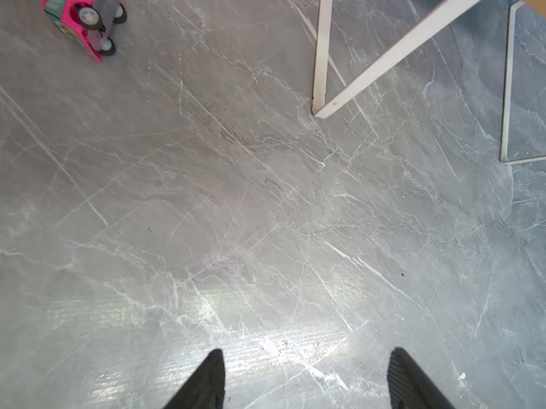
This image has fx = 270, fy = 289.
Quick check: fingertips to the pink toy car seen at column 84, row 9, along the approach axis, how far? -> The approach-axis offset between the TCP and the pink toy car seen at column 84, row 9 is 12.2 cm.
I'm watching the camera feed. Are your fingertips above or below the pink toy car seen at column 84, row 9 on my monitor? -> In the camera image, the fingertips are below the pink toy car seen at column 84, row 9.
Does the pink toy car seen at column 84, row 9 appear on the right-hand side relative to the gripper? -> No.
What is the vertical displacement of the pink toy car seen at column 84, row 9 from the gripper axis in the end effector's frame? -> In the gripper frame, the vertical correction needed to align with the pink toy car seen at column 84, row 9 is 11.6 cm up.
